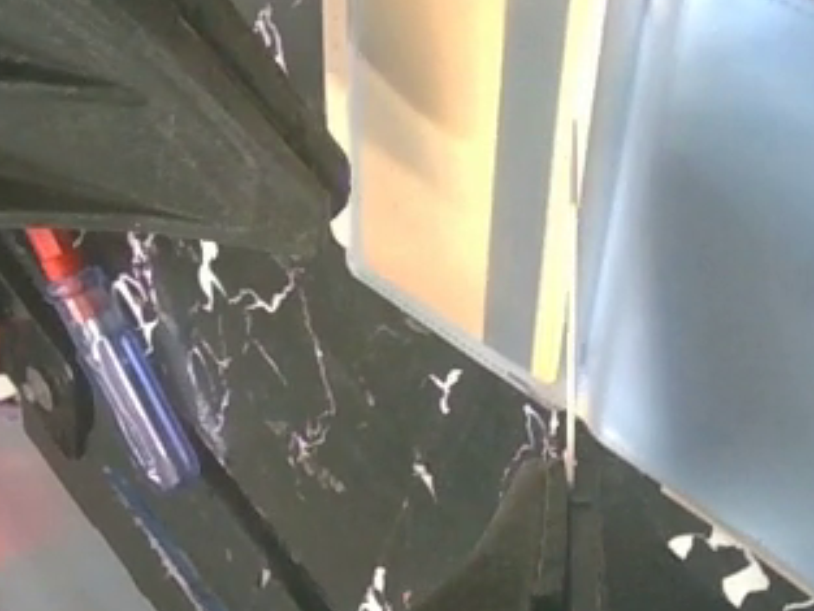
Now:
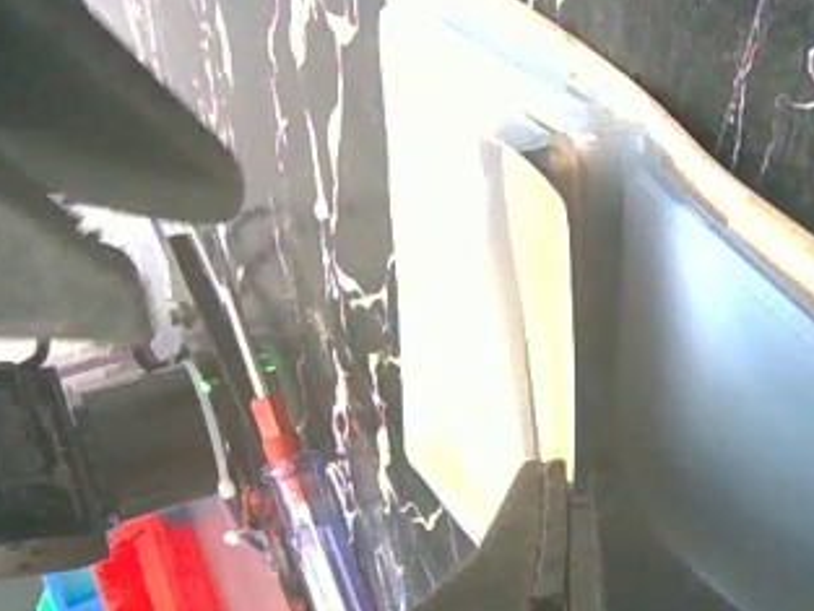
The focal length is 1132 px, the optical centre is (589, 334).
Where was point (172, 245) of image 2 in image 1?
out of view
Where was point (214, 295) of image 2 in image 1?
out of view
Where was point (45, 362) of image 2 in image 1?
out of view
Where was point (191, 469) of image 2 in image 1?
out of view
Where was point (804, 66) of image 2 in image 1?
out of view
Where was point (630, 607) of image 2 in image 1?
on the gripper
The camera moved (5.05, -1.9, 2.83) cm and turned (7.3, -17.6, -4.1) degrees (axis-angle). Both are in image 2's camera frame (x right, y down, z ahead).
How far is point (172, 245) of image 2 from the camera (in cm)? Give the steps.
Match in image 1: out of view, so can't triangulate
Estimated depth ≈ 54.3 cm
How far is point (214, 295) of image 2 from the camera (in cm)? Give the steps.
Match in image 1: out of view, so can't triangulate
Estimated depth ≈ 49.9 cm
